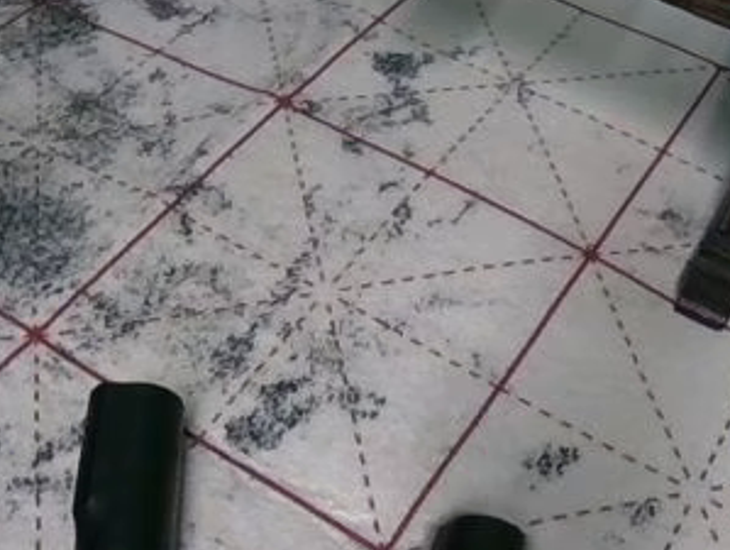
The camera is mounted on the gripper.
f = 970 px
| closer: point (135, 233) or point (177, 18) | point (135, 233) |
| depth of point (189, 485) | 20.4 cm |
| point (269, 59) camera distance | 29.8 cm |
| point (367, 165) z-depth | 26.8 cm |
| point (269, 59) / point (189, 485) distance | 14.4 cm |
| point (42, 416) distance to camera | 21.5 cm |
